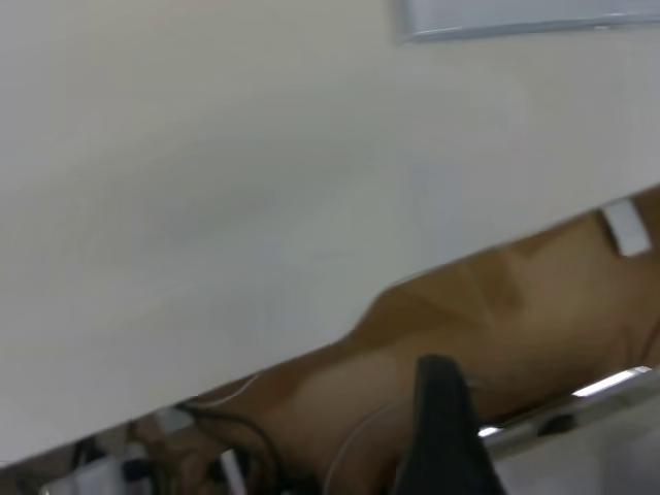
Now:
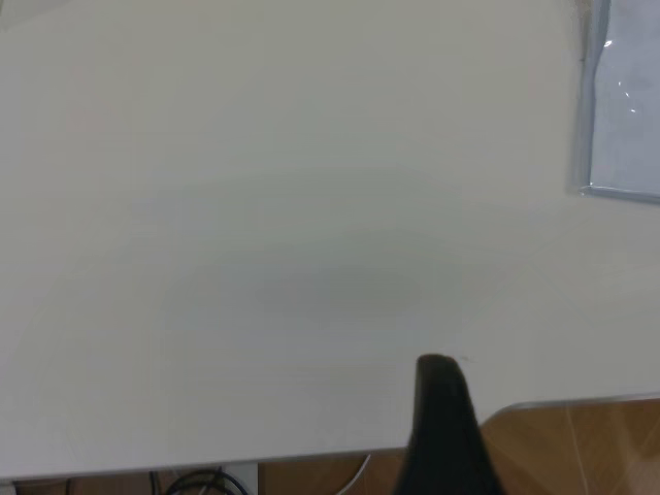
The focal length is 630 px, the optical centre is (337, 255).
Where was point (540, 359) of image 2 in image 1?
[405, 231]
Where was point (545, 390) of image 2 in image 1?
[416, 260]
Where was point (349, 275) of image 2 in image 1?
[190, 198]
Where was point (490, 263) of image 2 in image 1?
[335, 144]
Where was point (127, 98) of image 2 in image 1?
out of view
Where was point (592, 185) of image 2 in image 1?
[418, 30]
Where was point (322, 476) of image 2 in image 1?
hidden
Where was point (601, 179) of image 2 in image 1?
[425, 22]
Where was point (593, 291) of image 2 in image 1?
[441, 146]
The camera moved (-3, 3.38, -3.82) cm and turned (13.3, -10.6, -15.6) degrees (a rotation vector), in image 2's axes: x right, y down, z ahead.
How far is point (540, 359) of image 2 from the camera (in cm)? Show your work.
In image 1: (405, 231)
Lens distortion: small
Corrected for the turn = (405, 231) rotated by (-13.3, 10.6, 15.6) degrees = (512, 417)
Shift in y = 417 - 359 = 58 px
Pixels from centre = 417 - 255 = 162 px
Depth = (focal length * move down - pixels from centre * move ahead) / shift = (630 * 3.38 - 162 * (-3.82)) / 58 = (2129.4 - (-618.84)) / 58 = 2748.24 / 58 = 47.4 cm
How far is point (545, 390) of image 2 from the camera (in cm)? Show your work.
In image 1: (416, 260)
Lens distortion: small
Corrected for the turn = (416, 260) rotated by (-13.3, 10.6, 15.6) degrees = (517, 451)
Shift in y = 451 - 390 = 61 px
Pixels from centre = 451 - 255 = 196 px
Depth = (focal length * move down - pixels from centre * move ahead) / shift = (630 * 3.38 - 196 * (-3.82)) / 61 = (2129.4 - (-748.72)) / 61 = 2878.12 / 61 = 47.2 cm
